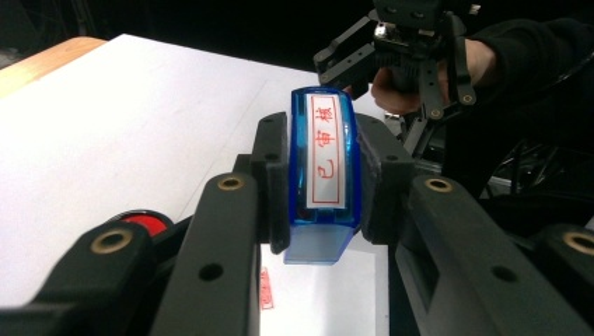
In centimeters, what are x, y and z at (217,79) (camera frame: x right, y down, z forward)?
(-12.7, -14.3, 48.8)

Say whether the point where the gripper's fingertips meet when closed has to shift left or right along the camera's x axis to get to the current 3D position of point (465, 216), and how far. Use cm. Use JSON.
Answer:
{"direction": "right", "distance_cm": 3.3}

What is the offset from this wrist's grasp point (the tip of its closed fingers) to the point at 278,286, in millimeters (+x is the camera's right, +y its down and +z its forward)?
(-20, 102, 142)

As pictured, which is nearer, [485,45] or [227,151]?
[485,45]

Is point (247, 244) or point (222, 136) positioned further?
point (222, 136)

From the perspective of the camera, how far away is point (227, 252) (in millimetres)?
58

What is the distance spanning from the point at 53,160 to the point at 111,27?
3.749ft

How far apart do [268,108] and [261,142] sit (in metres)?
0.357

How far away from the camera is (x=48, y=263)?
242 mm

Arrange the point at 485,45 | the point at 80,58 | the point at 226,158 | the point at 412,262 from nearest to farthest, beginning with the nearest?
the point at 412,262
the point at 485,45
the point at 226,158
the point at 80,58

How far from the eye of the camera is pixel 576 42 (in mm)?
286

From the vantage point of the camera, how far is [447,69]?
22.1cm

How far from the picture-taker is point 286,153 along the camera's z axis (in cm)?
9.2

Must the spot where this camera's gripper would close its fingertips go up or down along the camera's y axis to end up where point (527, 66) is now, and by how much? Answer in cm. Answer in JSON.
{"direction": "up", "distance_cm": 8.5}

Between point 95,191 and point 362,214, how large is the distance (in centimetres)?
30.1

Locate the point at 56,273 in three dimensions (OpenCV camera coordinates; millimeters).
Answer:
(-42, 19, 53)

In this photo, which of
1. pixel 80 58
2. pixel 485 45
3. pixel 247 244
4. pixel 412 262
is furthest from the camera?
pixel 80 58

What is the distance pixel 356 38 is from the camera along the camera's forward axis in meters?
0.234

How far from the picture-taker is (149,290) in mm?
63

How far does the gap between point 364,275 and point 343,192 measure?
20.2cm

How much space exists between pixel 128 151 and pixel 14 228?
0.399ft

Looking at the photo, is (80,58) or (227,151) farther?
(80,58)

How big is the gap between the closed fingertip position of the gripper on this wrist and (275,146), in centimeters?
2.0

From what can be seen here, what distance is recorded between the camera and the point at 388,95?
262 mm

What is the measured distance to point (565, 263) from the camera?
6.0cm

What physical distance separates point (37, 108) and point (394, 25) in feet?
1.426

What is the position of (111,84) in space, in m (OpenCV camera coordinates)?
(-0.273, -0.123, 0.444)
